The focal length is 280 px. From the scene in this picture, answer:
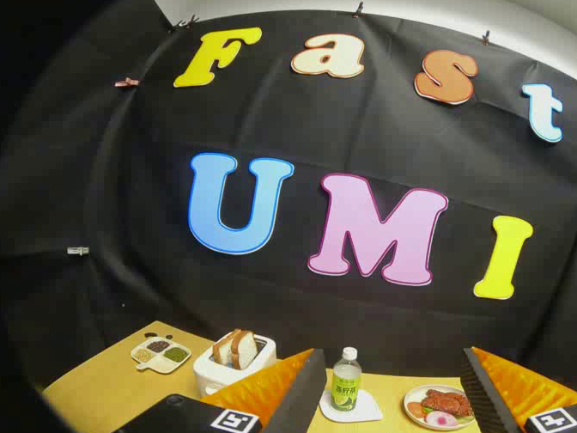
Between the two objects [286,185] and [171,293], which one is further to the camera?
[171,293]

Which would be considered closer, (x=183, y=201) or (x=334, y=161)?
(x=334, y=161)

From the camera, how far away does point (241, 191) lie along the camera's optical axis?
85.5 centimetres

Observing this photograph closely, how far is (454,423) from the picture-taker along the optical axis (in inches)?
15.28

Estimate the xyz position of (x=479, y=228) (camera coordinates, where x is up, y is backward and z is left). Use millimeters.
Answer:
(-34, -687, -553)

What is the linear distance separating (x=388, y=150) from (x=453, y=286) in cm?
50.5

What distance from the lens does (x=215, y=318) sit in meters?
0.89

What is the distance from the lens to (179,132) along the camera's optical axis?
36.78 inches

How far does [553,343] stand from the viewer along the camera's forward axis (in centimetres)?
56.3

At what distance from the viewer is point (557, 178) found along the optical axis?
63.4cm

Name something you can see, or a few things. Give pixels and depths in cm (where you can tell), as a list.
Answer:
- round plate [439,408]: 45.4 cm
- small clear bottle [346,379]
- white divided dish [160,354]
- white toaster [234,363]: 50.9 cm

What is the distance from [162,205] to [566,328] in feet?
5.04

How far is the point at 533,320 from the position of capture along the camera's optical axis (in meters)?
0.62

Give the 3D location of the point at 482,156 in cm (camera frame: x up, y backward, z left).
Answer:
(23.3, -70.4, -57.4)

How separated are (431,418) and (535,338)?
61.4cm

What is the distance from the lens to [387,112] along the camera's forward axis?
0.78 metres

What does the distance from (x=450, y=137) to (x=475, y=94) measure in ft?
0.78

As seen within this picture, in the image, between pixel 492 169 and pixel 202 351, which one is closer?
pixel 492 169
